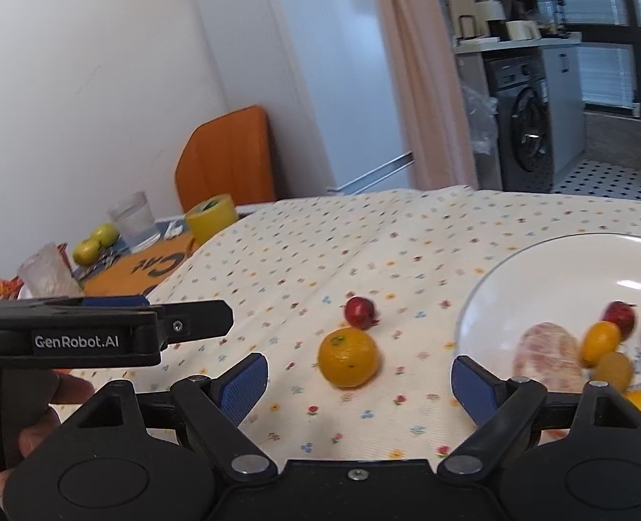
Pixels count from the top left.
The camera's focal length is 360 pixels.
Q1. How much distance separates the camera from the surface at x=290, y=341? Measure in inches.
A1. The depth is 11.2 inches.

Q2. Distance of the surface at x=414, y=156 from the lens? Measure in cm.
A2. It's roughly 115.2 centimeters from the lens.

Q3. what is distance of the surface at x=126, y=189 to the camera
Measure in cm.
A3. About 117.6 centimeters.

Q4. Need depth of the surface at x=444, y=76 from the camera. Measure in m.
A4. It's roughly 1.041 meters from the lens.

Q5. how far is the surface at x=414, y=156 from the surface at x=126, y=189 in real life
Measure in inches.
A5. Roughly 40.5 inches.

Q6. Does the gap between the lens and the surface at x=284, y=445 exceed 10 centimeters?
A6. Yes

